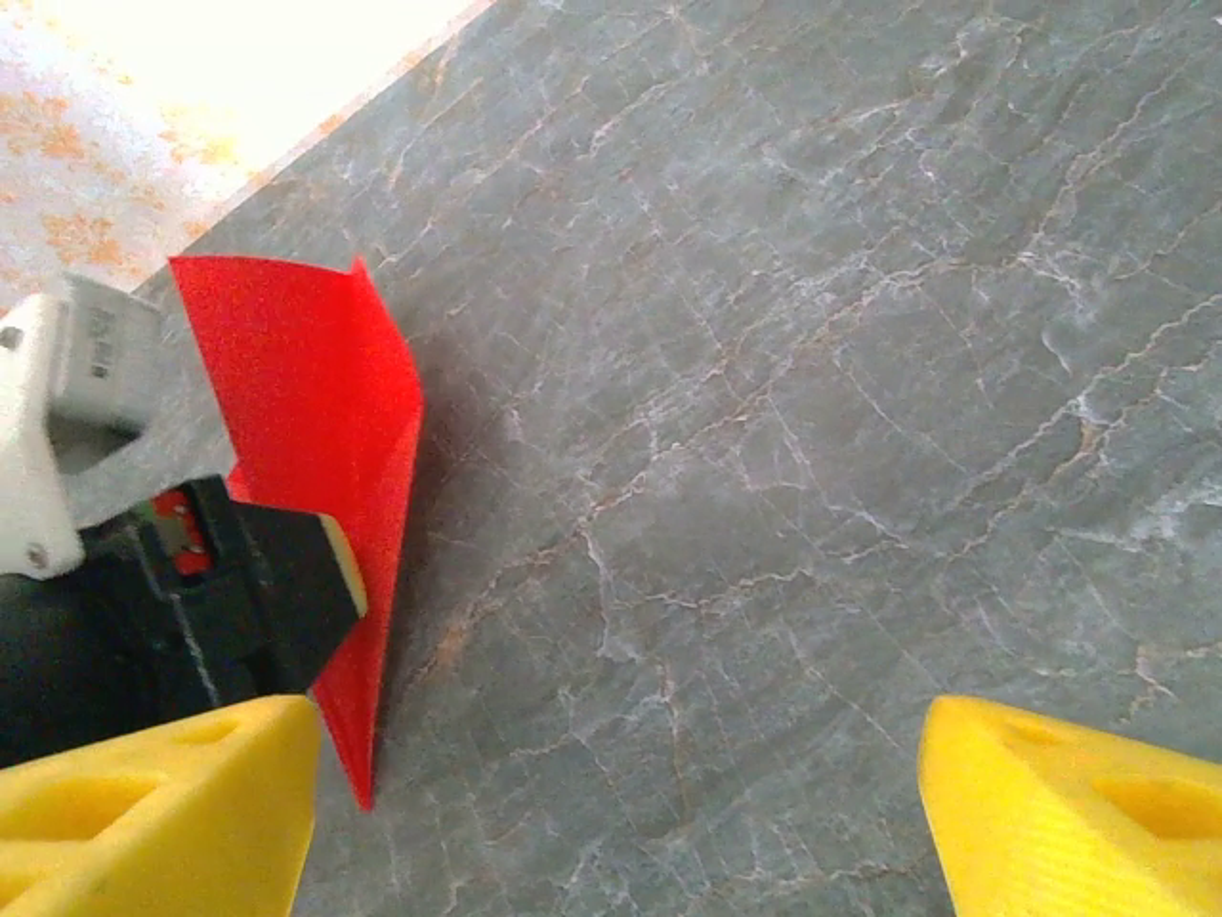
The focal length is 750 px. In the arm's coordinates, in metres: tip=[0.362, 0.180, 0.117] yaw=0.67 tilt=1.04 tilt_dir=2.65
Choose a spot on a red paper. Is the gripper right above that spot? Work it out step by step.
Red paper: at (308, 358)
Spot straight below the gripper: (869, 772)
Gap right in the image: about -0.164 m
Gap up in the image: about 0.140 m
Image right, in the arm's axes = (cos(yaw), sin(yaw)) = (cos(0.67), sin(0.67)) = (0.784, 0.621)
Image up, in the arm's axes = (-sin(yaw), cos(yaw)) = (-0.621, 0.784)
Move = gap right * image right + gap up * image up = -0.164 * (0.784, 0.621) + 0.140 * (-0.621, 0.784) = (-0.216, 0.008) m
Target = tip + move = (0.362, 0.180) + (-0.216, 0.008) = (0.146, 0.188) m
Length of the move = sqrt((-0.216)^2 + 0.008^2) = 0.216 m
Lined up (within 0.02 m)? 0.216 >= 0.02, so no
